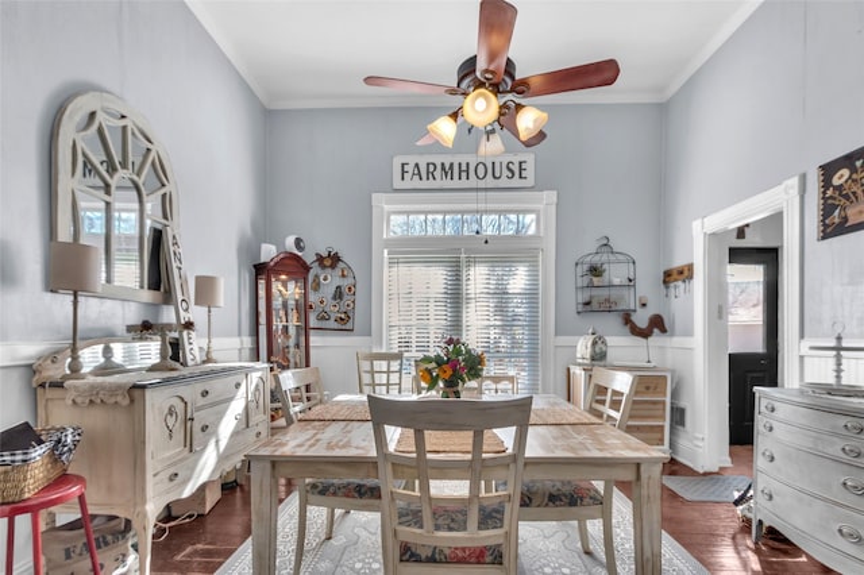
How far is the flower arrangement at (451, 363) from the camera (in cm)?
218.2
